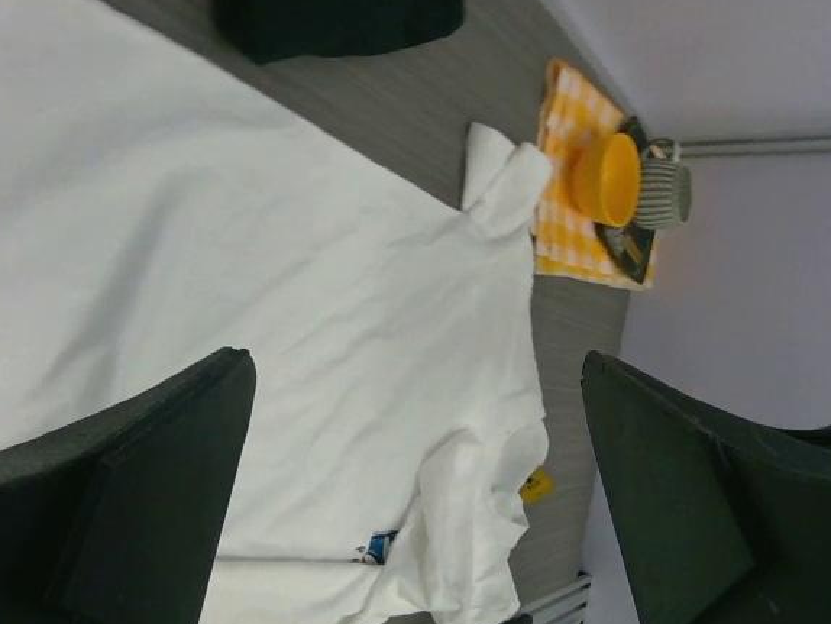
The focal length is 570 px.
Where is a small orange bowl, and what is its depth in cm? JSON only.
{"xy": [607, 170], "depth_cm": 70.3}
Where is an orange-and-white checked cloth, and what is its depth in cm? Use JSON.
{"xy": [578, 115], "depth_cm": 68.0}
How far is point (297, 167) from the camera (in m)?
0.39
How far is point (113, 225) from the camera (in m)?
0.31
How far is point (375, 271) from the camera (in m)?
0.47
